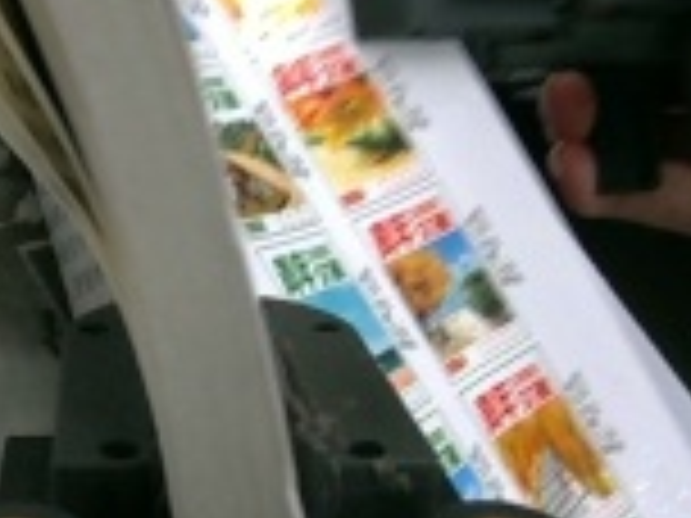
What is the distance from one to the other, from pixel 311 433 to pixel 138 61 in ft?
0.112

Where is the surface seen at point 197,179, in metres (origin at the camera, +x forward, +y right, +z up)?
(0.067, -0.010, 0.005)

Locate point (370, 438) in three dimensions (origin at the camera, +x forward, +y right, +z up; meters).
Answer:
(0.083, 0.002, -0.015)

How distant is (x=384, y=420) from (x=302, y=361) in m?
0.013

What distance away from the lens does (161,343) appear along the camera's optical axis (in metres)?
0.071

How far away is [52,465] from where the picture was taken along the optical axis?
0.076m

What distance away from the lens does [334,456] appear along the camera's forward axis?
0.079m

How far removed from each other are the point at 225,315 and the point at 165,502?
0.73 inches

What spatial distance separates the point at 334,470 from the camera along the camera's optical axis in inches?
3.04

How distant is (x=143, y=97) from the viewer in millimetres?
66

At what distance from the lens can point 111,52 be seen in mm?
66

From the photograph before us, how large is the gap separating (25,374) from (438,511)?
0.333ft

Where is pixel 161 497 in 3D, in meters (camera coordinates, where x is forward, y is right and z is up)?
(0.077, -0.015, -0.019)

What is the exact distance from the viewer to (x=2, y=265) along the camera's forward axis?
16.8 centimetres

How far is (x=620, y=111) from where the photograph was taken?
0.787 feet

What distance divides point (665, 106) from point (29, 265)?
0.499ft

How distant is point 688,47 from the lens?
0.721 feet
